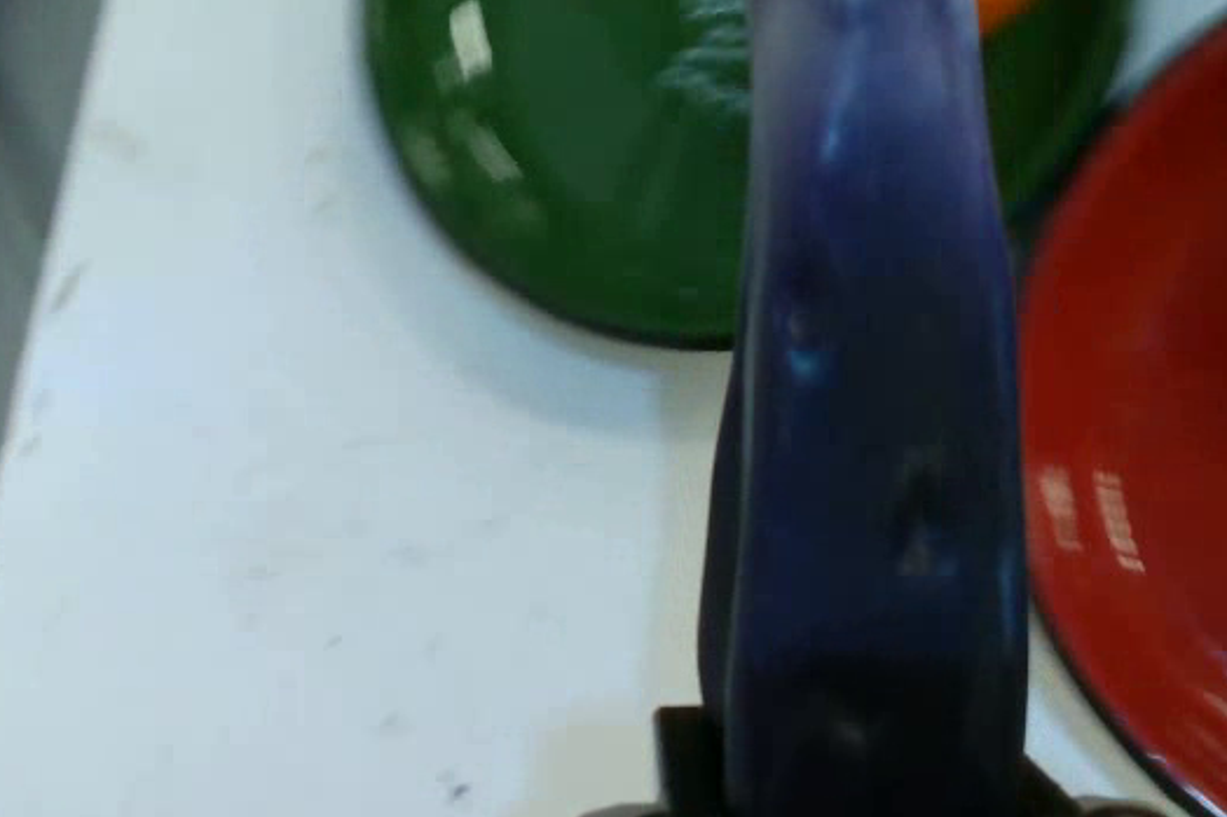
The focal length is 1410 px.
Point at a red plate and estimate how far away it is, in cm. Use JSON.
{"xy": [1188, 495], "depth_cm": 37.5}
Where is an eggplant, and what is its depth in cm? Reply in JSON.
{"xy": [883, 469], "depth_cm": 13.5}
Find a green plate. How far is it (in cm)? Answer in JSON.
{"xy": [567, 167], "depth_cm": 43.8}
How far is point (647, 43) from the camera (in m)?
0.437
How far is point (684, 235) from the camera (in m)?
0.425
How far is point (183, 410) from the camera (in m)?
0.470
